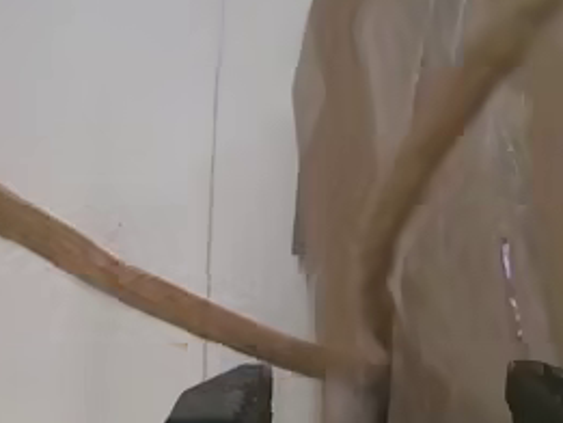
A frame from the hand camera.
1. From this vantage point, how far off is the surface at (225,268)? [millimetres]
The surface at (225,268) sits about 271 mm away.
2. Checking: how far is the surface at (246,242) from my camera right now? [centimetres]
I'd say 27.2 cm.
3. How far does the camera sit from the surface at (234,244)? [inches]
It's 10.8 in away.
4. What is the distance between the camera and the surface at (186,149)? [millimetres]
It's roughly 304 mm from the lens.
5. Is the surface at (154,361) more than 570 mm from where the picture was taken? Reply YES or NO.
NO
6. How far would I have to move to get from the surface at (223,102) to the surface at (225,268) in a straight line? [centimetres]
Close to 6.7 cm.
